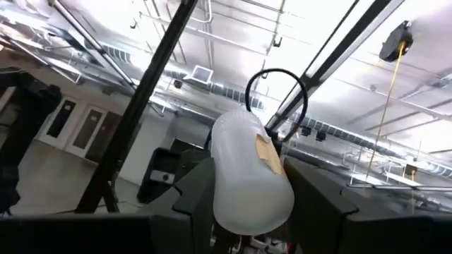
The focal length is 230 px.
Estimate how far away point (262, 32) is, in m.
2.505
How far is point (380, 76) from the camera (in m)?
2.479
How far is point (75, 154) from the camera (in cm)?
390.2
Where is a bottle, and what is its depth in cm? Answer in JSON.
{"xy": [253, 196], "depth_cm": 8.0}
